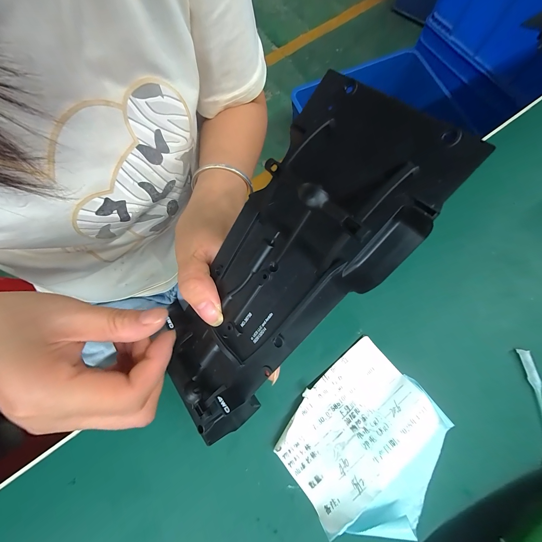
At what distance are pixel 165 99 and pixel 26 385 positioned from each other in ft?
0.643

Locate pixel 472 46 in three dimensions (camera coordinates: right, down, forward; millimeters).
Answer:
(605, -676, 703)

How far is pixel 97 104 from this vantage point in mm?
162

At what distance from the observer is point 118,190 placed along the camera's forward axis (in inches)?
7.53

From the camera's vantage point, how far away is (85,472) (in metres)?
0.156

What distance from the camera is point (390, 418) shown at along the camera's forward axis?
0.501ft

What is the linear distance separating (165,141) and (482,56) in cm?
100.4

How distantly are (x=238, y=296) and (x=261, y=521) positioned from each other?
0.471 ft

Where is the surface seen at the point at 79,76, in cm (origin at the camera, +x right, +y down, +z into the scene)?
(-12.2, -12.4, 14.9)

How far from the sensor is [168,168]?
0.202m

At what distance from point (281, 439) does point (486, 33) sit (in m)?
1.120

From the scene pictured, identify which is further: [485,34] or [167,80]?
[485,34]

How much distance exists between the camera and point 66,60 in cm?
14.1

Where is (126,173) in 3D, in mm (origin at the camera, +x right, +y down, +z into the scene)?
(-116, -78, 188)

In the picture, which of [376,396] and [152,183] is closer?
[376,396]

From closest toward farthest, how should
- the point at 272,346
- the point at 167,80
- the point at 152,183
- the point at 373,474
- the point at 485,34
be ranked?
the point at 272,346
the point at 373,474
the point at 167,80
the point at 152,183
the point at 485,34

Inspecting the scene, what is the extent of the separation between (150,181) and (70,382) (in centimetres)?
15.9

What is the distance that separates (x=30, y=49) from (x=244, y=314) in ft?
0.622

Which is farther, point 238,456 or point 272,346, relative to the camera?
point 238,456

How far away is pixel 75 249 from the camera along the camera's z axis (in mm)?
230

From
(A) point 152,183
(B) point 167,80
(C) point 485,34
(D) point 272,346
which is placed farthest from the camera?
(C) point 485,34

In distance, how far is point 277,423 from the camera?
159mm

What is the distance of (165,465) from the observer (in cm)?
15.4
